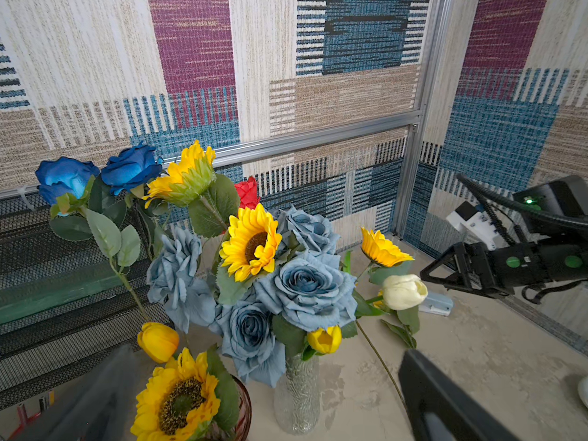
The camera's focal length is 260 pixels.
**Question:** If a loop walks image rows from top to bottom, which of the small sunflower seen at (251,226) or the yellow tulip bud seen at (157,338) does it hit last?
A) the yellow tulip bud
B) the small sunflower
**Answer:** A) the yellow tulip bud

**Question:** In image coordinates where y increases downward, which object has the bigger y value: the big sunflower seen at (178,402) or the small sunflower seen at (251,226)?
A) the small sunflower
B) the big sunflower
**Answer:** B) the big sunflower

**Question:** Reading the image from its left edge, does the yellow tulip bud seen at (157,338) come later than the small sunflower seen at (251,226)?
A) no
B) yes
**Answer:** A) no

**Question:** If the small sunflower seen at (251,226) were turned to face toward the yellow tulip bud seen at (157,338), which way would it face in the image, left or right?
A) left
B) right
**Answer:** A) left

